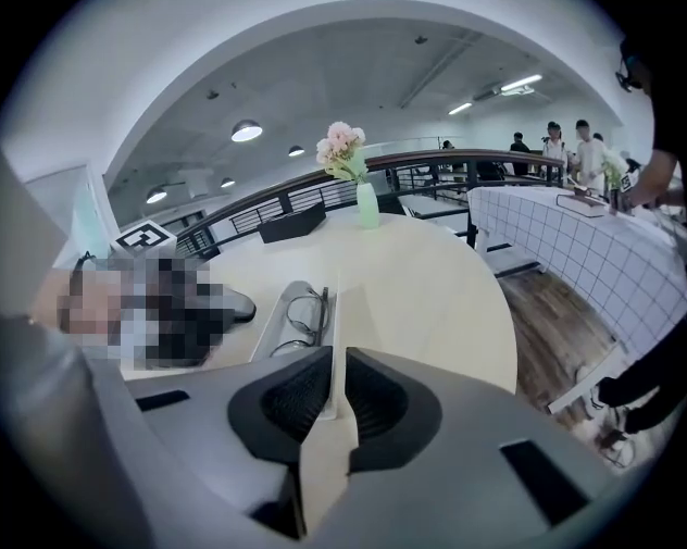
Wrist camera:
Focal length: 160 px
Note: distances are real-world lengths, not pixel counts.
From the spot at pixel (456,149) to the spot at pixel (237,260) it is 133.8 cm.
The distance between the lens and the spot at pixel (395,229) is 41.0 cm.
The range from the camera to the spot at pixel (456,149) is 76.2 cm.
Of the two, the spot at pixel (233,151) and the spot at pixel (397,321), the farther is the spot at pixel (233,151).
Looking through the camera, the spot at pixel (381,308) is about 19.6 cm away.
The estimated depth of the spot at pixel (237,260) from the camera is 52.3 cm.
